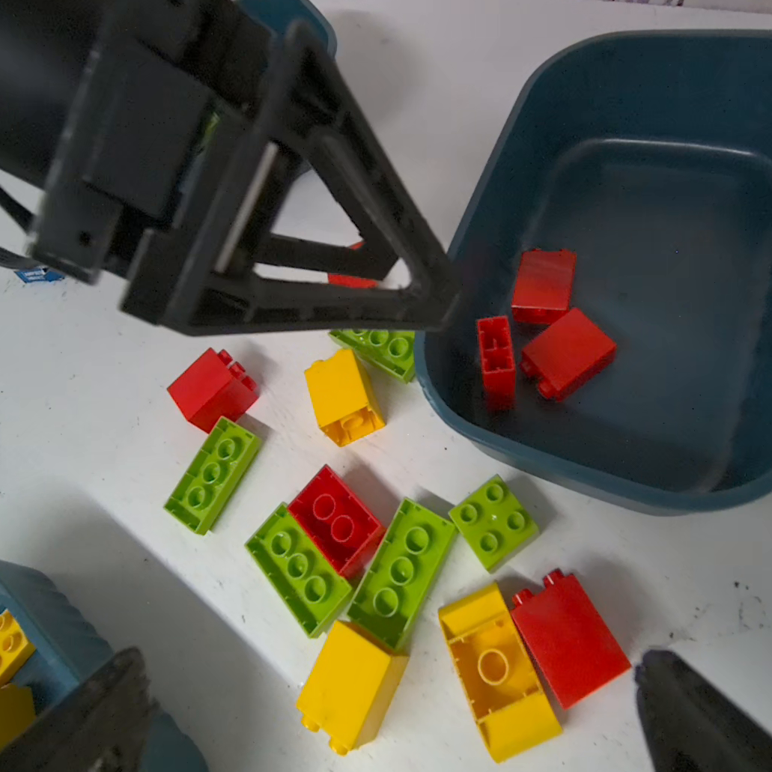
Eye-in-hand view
If you counted objects on each side of the photo's vertical midline, which side's count, right or left, would leave out the yellow lego near (516, 720)? Answer: left
Would the yellow lego near (516, 720) have to move rightward in the image to sit directly above or below the yellow brick near (346, 412)? Answer: no
If the gripper is at the image centre, which way, left or right, must it move in the image to reach the green brick near (207, 487)? Answer: left
Would the yellow lego near (516, 720) need a longer hook than the green brick near (207, 487) to pull it in to the camera? Answer: no
Which direction, left or right as seen by the camera, moves the yellow brick near (346, 412) horizontally farther from the green brick near (207, 487)? Answer: right
